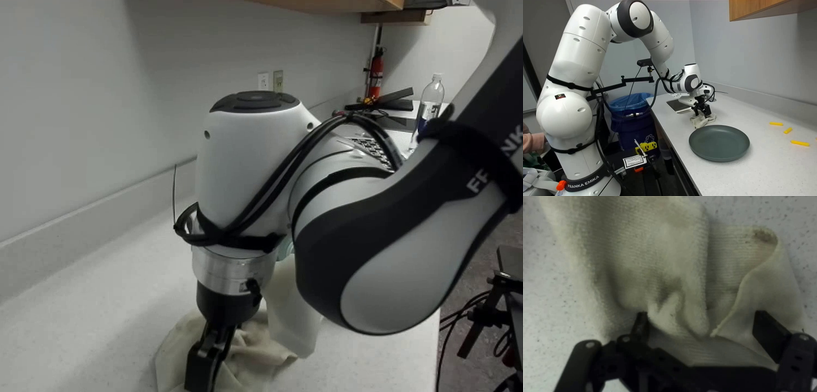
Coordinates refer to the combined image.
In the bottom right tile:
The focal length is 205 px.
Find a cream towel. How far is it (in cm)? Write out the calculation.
Position in the image: (659, 241)
Edges: (571, 272), (797, 284)
Size in pixels = sqrt((797 - 571)**2 + (284 - 272)**2) = 226 px
Actual size ~ 15.3 cm
Distance = focal length * actual size / size in pixels = 205 * 15.3 / 226 = 13.9 cm
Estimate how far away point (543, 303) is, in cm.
15.6
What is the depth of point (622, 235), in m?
0.131
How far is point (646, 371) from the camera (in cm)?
9.2
